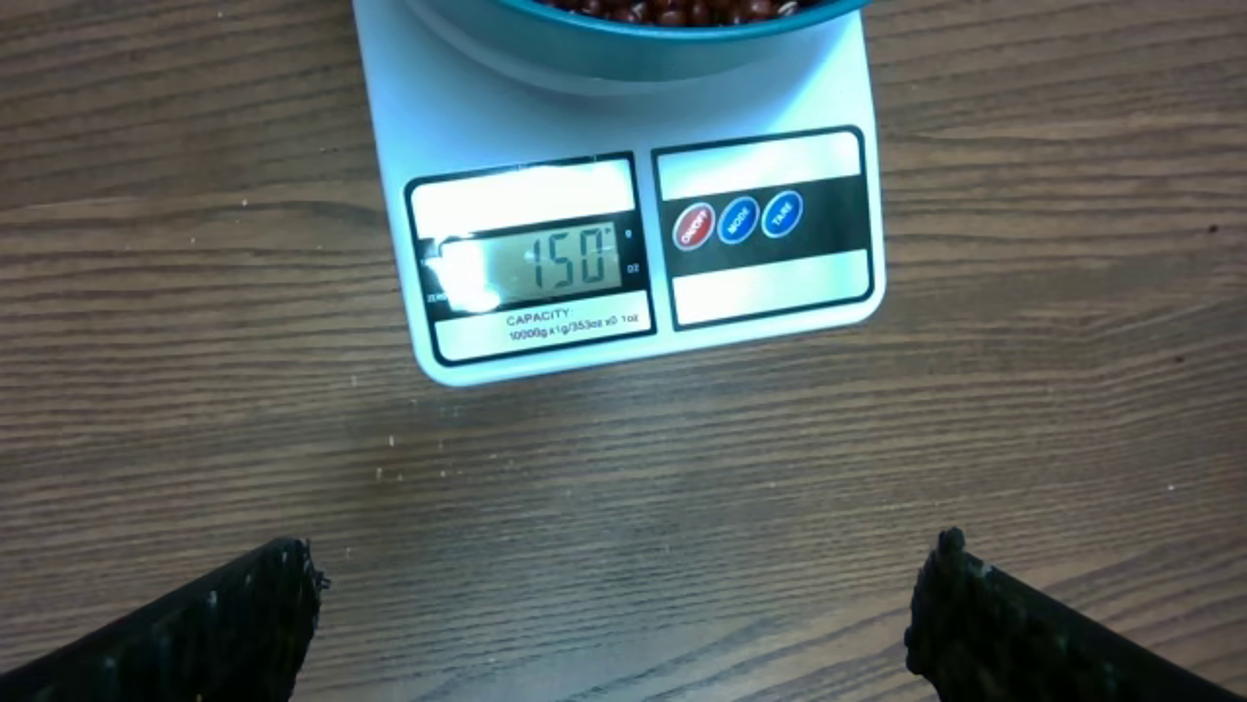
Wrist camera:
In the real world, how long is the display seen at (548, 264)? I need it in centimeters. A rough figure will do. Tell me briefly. Approximately 5 cm.
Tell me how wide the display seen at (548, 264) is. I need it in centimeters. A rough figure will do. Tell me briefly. 2 cm
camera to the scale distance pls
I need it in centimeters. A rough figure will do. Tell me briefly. The depth is 19 cm.
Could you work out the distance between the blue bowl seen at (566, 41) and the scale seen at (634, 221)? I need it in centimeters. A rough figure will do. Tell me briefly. My estimate is 7 cm.
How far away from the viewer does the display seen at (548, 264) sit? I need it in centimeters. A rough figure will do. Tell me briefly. 19 cm or so.
